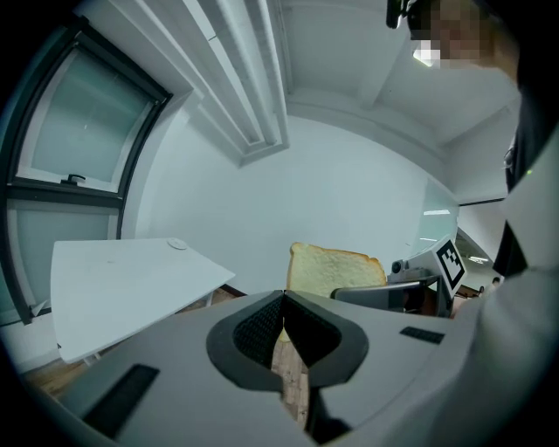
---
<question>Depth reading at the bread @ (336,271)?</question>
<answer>14 cm</answer>
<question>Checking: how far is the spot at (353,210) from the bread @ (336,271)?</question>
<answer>140 cm</answer>
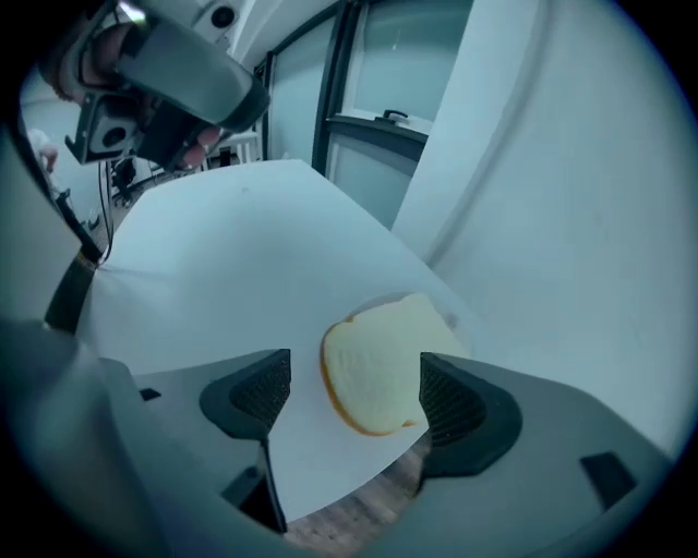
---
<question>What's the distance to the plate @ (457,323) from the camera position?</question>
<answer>21 cm</answer>
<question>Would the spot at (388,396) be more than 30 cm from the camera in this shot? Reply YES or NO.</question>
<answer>NO</answer>
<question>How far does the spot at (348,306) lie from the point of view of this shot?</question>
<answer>21 cm</answer>
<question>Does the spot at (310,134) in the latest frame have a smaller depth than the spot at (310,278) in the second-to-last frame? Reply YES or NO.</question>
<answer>NO</answer>
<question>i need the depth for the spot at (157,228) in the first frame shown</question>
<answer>78 cm</answer>
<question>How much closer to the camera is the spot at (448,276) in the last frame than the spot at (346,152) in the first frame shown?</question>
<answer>99 cm</answer>
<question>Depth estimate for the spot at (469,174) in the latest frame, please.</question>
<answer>21 cm</answer>
